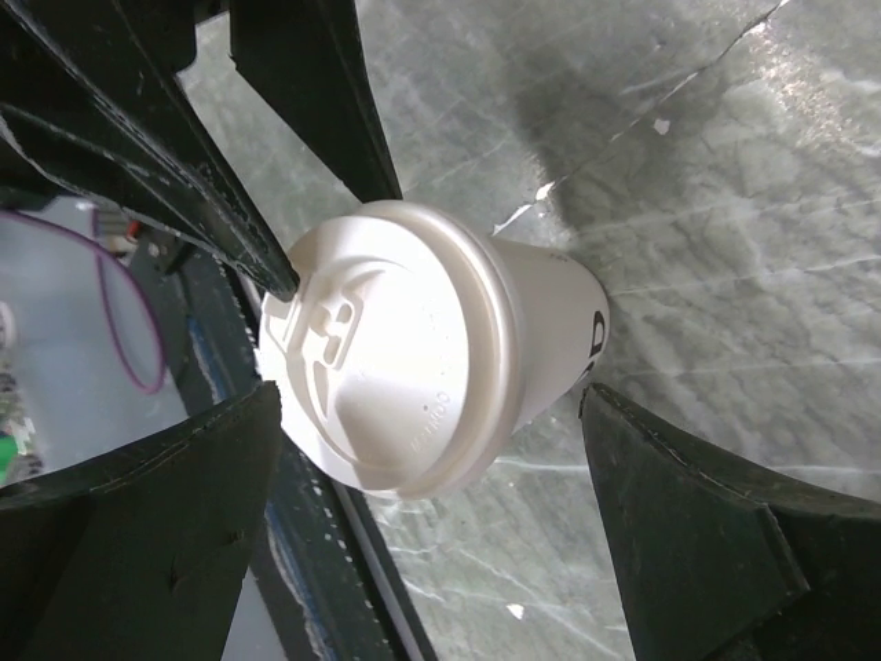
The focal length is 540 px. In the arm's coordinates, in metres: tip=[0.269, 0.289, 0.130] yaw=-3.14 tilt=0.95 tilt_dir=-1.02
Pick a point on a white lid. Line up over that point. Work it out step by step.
White lid: pixel (393, 402)
Going straight down, the gripper lands at: (431, 394)
Offset right in the image ≈ -0.007 m
Offset up in the image ≈ -0.002 m
Image right, in the arm's axes = (cos(yaw), sin(yaw)) = (cos(-3.14), sin(-3.14)) = (-1.000, -0.002)
Image up, in the arm's axes = (-sin(yaw), cos(yaw)) = (0.002, -1.000)
Move = offset right × image right + offset up × image up = -0.007 × (-1.000, -0.002) + (-0.002) × (0.002, -1.000) = (0.007, 0.002) m
Goal = tip + move = (0.269, 0.289) + (0.007, 0.002) = (0.276, 0.291) m
Length of the move = √(0.007² + 0.002²) = 0.007 m
Lined up before moving (within 0.02 m)? 0.007 < 0.02, so yes
